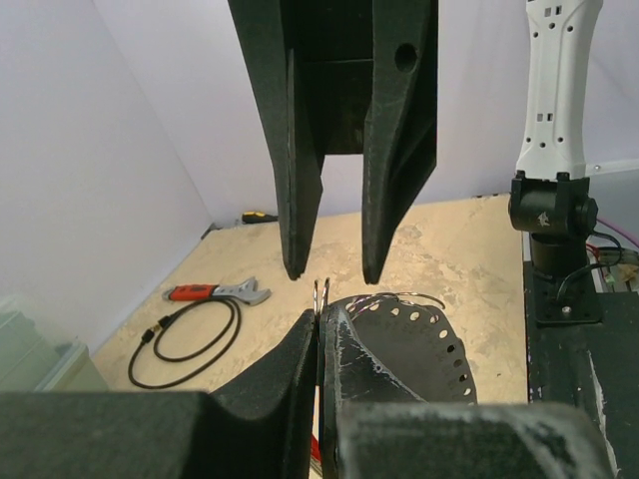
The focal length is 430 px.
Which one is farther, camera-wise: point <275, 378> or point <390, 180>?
point <390, 180>
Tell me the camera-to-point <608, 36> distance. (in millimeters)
607
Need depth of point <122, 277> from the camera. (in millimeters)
879
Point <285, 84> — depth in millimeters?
155
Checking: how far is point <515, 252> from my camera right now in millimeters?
612
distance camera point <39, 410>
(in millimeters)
35
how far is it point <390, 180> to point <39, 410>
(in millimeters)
135
